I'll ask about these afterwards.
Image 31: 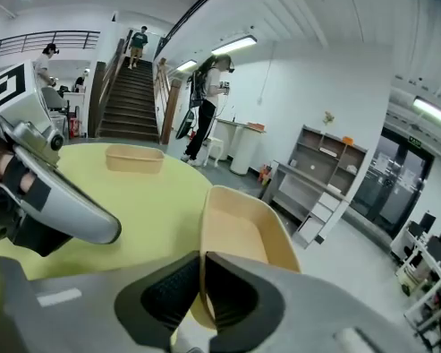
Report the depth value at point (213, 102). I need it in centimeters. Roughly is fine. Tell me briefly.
154 centimetres, roughly.

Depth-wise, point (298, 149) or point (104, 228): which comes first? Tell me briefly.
Point (104, 228) is the nearer one.

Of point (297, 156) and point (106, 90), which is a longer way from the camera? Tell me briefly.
Farther: point (106, 90)

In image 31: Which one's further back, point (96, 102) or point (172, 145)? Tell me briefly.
The more distant is point (172, 145).

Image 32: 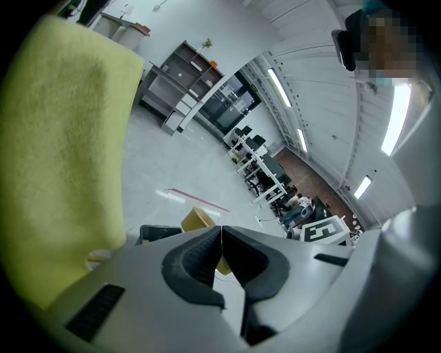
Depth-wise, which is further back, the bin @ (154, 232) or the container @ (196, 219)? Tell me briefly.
I think the bin.

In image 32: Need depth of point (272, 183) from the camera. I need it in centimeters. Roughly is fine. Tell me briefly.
The depth is 254 centimetres.

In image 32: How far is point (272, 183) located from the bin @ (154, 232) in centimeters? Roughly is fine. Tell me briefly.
roughly 271 centimetres

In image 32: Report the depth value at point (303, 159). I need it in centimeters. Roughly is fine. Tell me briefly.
It's 403 centimetres away.

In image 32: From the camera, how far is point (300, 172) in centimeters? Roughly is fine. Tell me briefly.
Approximately 397 centimetres.

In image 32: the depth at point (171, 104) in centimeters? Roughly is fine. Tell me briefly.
Maybe 142 centimetres.

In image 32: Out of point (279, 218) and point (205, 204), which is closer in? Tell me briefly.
The closer one is point (205, 204).

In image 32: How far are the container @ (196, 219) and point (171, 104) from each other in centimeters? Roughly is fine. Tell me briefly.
My estimate is 192 centimetres.

